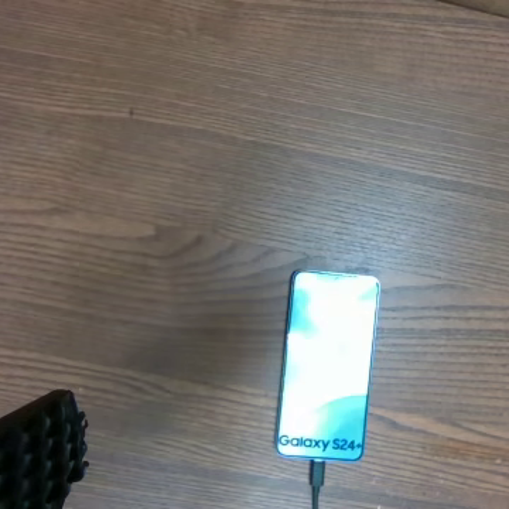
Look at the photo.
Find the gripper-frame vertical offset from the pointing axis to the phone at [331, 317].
Down by 14.7cm
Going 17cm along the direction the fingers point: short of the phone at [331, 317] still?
Yes
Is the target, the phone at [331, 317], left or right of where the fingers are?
Right
